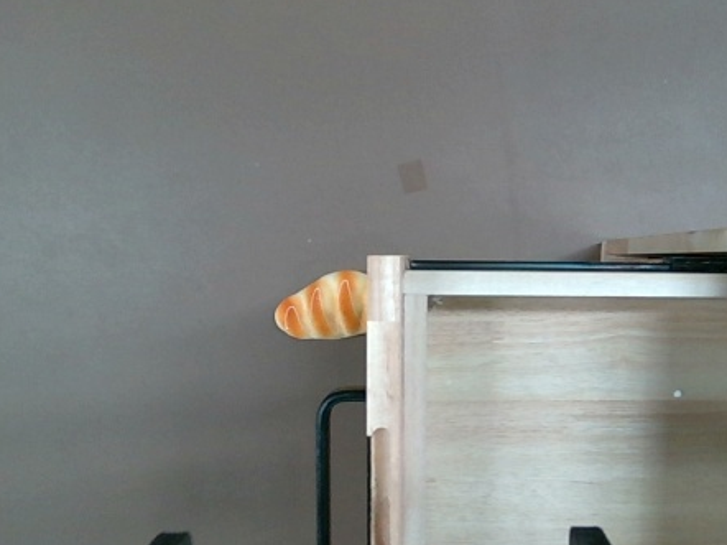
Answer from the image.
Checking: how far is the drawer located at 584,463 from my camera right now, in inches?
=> 15.1 in
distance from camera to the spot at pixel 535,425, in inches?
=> 15.2 in
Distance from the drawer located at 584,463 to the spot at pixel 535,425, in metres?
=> 0.040 m
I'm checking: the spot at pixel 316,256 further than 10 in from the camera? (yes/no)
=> Yes
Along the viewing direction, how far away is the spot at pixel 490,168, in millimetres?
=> 618 mm
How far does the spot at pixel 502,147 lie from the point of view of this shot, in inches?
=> 24.3 in
